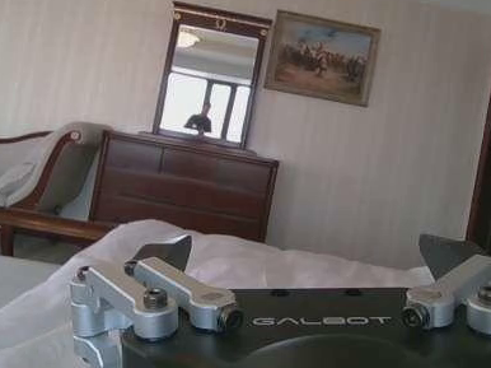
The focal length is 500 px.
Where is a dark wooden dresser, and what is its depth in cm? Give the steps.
Location: (207, 187)
Edges: (97, 174), (271, 195)
Apparent span = sqrt((271 - 97)**2 + (195 - 174)**2) = 175 px
True span ~ 109.1 cm
Distance = focal length * true span / apparent span = 500 * 109.1 / 175 = 311.7 cm
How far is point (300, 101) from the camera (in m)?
3.65
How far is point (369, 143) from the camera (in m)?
3.68
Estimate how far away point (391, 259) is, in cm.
367.2
